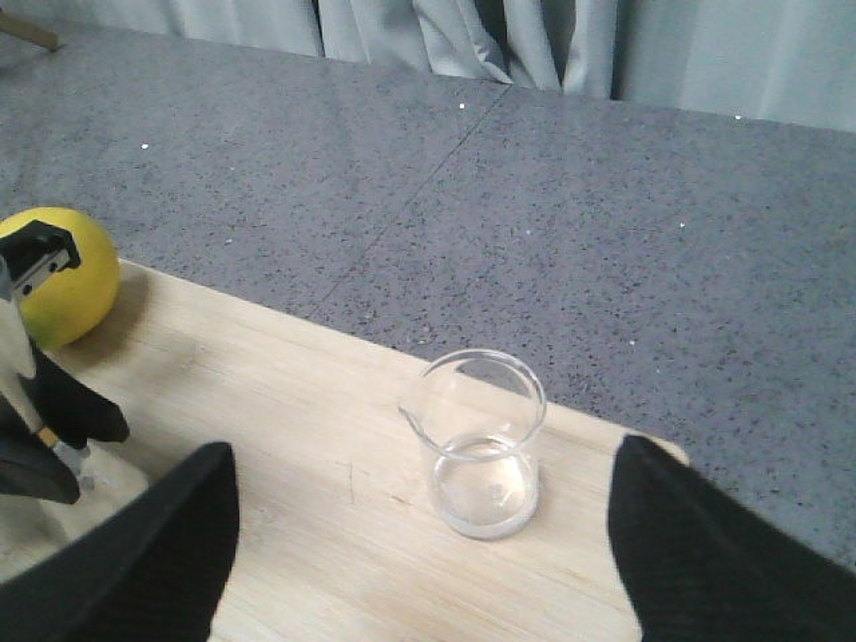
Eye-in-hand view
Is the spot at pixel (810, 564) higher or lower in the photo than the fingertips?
Lower.

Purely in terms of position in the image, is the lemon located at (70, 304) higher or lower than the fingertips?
Higher.

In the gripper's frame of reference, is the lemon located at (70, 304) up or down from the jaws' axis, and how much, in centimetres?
4.3 cm down.

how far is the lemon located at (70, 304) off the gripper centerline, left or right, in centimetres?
17.8 cm left.

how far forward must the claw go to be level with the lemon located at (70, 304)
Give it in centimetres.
21.2 cm.

